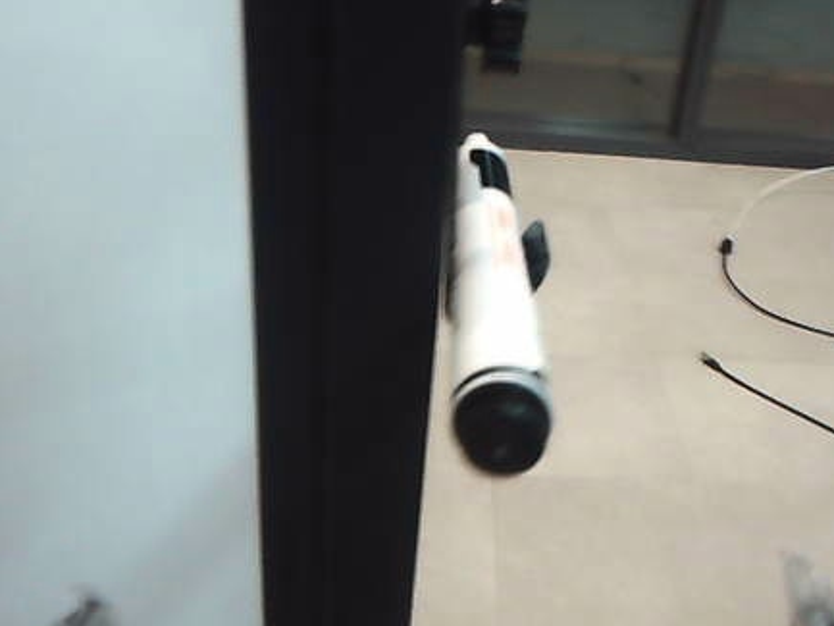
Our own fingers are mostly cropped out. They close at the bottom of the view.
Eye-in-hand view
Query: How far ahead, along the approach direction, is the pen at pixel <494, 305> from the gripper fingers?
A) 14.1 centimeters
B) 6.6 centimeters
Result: B) 6.6 centimeters
